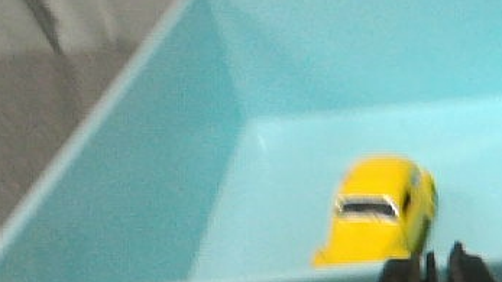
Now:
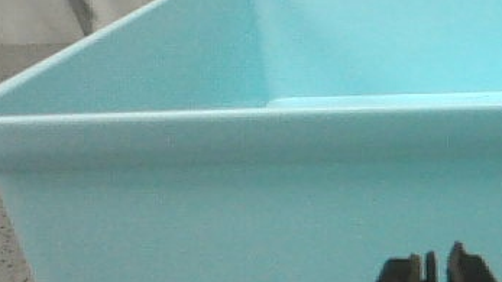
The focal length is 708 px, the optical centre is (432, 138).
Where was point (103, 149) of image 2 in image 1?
out of view
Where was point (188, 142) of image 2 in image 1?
out of view
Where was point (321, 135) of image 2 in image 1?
out of view
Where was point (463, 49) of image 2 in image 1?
[431, 66]
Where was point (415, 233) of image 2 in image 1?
out of view
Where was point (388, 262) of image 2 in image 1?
on the gripper
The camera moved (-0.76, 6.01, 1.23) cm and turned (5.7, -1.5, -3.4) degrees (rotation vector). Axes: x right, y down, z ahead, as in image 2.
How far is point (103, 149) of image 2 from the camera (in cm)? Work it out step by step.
Match in image 1: out of view, so can't triangulate
Depth ≈ 17.9 cm
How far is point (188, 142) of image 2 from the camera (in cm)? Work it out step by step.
Match in image 1: out of view, so can't triangulate
Depth ≈ 17.8 cm
